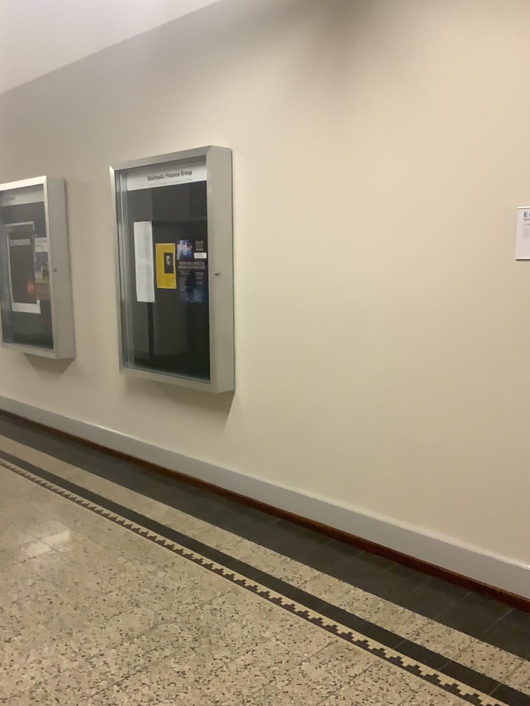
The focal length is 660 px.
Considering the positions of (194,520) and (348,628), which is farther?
(194,520)

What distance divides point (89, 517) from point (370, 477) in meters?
1.70

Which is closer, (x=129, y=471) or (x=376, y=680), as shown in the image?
(x=376, y=680)

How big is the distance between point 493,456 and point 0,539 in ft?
8.70

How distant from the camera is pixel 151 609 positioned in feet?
9.49

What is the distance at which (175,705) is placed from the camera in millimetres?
2273

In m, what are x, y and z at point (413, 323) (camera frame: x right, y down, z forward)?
(0.72, -0.14, 3.20)

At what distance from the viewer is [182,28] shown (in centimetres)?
418

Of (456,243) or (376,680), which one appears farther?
(456,243)

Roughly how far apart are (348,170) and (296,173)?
1.18ft

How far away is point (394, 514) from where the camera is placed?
3405 millimetres

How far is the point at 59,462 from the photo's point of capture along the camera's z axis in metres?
4.89

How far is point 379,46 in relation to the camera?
125 inches

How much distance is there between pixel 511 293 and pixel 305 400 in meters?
1.34

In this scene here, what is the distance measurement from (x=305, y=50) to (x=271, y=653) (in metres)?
2.93

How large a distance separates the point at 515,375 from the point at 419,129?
120 centimetres

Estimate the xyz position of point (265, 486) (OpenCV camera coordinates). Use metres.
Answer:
(0.00, 0.83, 4.05)

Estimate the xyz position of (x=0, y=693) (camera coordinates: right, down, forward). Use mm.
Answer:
(-957, 1232, 2350)

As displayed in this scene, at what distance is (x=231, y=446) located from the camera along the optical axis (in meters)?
4.23

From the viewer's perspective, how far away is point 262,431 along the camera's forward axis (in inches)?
159

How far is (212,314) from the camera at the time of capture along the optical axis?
13.2 ft

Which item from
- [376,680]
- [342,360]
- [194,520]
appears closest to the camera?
[376,680]

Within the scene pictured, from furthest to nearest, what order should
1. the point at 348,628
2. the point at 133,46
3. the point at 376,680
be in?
the point at 133,46
the point at 348,628
the point at 376,680
